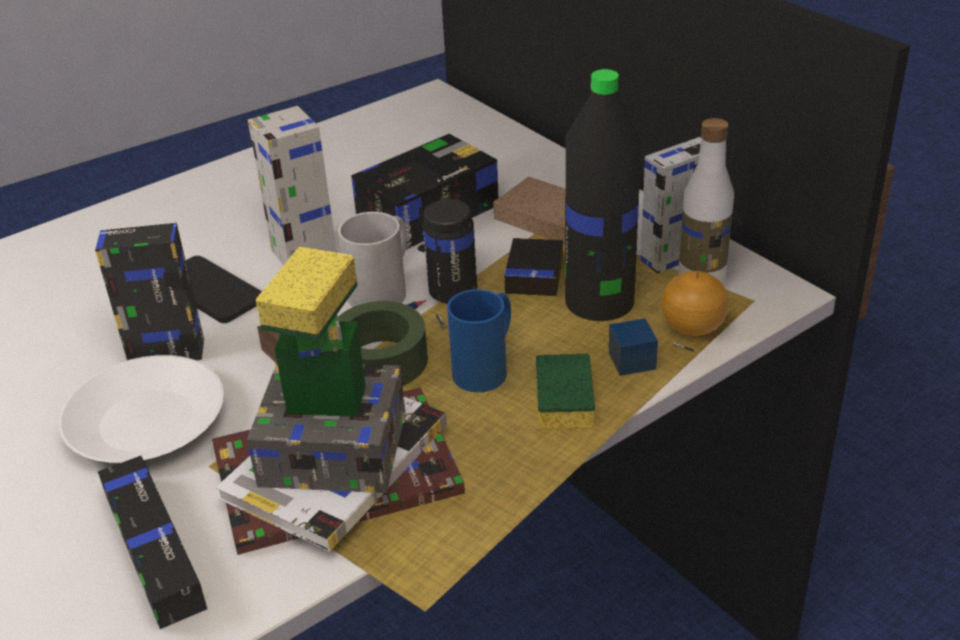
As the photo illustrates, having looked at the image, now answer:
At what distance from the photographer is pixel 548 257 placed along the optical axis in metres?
1.514

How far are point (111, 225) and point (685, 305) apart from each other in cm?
84.5

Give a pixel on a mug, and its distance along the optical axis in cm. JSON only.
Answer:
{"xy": [478, 339], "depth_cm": 130.3}

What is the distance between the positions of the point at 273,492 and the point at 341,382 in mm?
143

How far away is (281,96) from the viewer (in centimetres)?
367.9

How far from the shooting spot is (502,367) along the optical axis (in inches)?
53.06

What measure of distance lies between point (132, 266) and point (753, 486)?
1004mm

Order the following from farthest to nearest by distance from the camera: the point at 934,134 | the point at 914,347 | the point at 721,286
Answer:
1. the point at 934,134
2. the point at 914,347
3. the point at 721,286

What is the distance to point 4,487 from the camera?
49.58 inches

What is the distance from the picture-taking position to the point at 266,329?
1.097 m

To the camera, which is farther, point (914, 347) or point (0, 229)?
point (0, 229)

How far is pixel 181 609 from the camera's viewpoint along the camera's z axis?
1.096 m

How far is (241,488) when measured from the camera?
47.01 inches

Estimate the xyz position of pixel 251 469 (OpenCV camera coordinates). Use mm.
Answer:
(-239, 156, 1216)

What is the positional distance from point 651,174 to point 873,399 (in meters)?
1.208

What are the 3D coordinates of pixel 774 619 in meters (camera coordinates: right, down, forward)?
(0.483, 0.491, 1.907)

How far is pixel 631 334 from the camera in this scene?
135.2 centimetres

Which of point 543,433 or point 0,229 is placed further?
point 0,229
